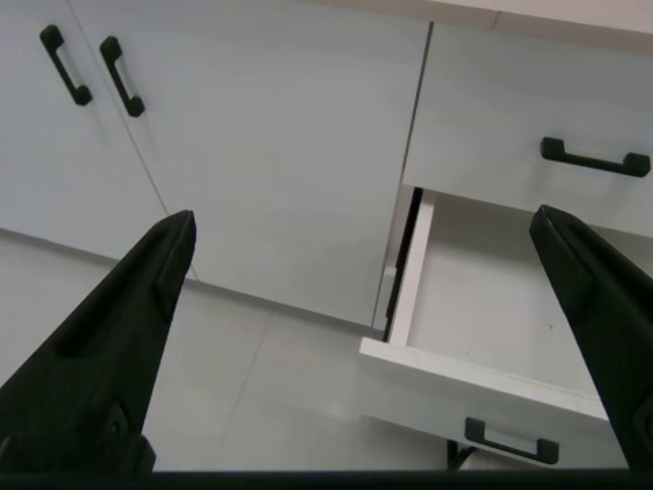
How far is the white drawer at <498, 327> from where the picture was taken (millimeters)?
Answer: ~626 mm
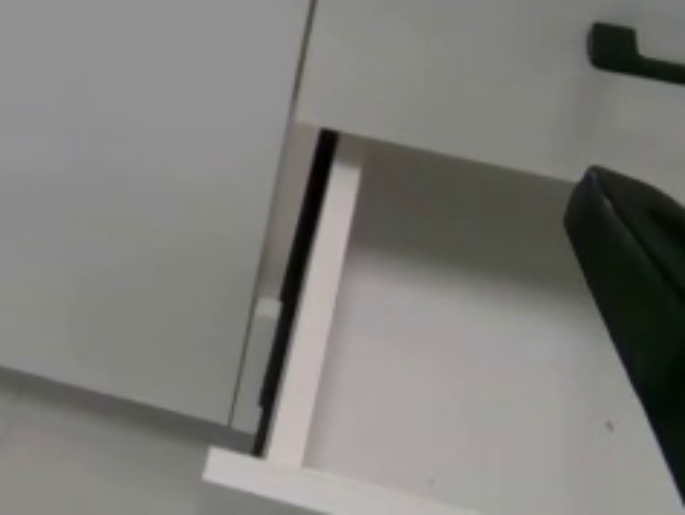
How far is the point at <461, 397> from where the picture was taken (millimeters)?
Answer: ~672 mm
